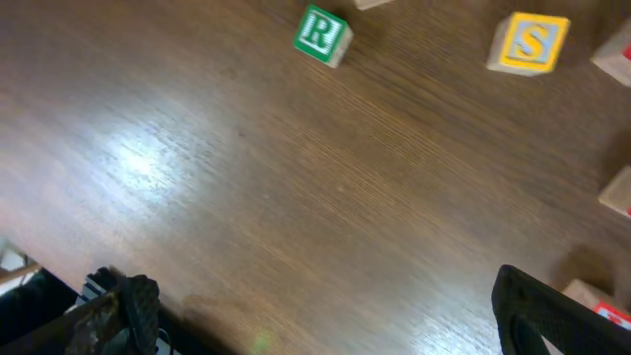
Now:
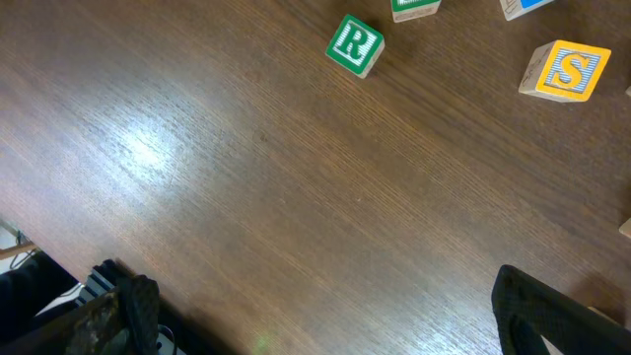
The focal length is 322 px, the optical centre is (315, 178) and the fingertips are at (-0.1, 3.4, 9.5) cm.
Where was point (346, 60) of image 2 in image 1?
[314, 50]
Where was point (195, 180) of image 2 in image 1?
[180, 182]
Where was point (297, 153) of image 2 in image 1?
[276, 146]
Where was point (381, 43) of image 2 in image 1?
[346, 30]
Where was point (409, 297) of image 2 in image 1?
[398, 283]
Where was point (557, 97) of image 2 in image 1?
[523, 70]
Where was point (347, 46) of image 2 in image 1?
[313, 36]
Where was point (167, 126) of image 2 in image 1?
[149, 130]
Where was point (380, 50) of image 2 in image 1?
[348, 38]
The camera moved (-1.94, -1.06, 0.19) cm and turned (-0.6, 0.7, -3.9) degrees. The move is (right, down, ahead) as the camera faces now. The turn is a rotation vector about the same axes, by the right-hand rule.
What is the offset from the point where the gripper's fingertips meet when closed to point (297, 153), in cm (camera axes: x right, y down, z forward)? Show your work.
Same point in image 1: (276, 146)
Lens distortion: small
Without the rotation = (276, 146) rotated by (0.6, -0.7, 3.9) degrees = (274, 140)
Disparity in x = 274 - 297 = -23 px
Pixels from centre = 274 - 315 = -41 px
Depth = (focal length * move right - pixels from centre * move ahead) / disparity = (322 * (-1.94) - (-41) * 0.19) / (-23) = (-624.68 - (-7.79)) / (-23) = -616.89 / (-23) = 26.8 cm
Right of the camera = (x - centre x) * depth / focal length = (297 - 315) * 26.8 / 322 = -1.5 cm
Down from the camera = (y - centre y) * depth / focal length = (153 - 178) * 26.8 / 322 = -2.1 cm
Offset = (right, down, depth) - fingertips = (-1.5, -2.1, 26.8) - (-0.1, 3.4, 9.5) = (-1.4, -5.5, 17.3) cm
Would closing now pinch that exact spot? no
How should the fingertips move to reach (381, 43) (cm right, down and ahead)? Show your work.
Same point in image 1: (346, 30)
Lens distortion: small
Without the rotation = (346, 30) rotated by (0.6, -0.7, 3.9) degrees = (352, 28)
Disparity in x = 352 - 381 = -29 px
Pixels from centre = 352 - 315 = 37 px
Depth = (focal length * move right - pixels from centre * move ahead) / disparity = (322 * (-1.94) - 37 * 0.19) / (-29) = (-624.68 - 7.03) / (-29) = -631.71 / (-29) = 21.8 cm
Right of the camera = (x - centre x) * depth / focal length = (381 - 315) * 21.8 / 322 = 4.5 cm
Down from the camera = (y - centre y) * depth / focal length = (43 - 178) * 21.8 / 322 = -9.1 cm
Offset = (right, down, depth) - fingertips = (4.5, -9.1, 21.8) - (-0.1, 3.4, 9.5) = (4.6, -12.5, 12.3) cm
Would closing now pinch that exact spot? no
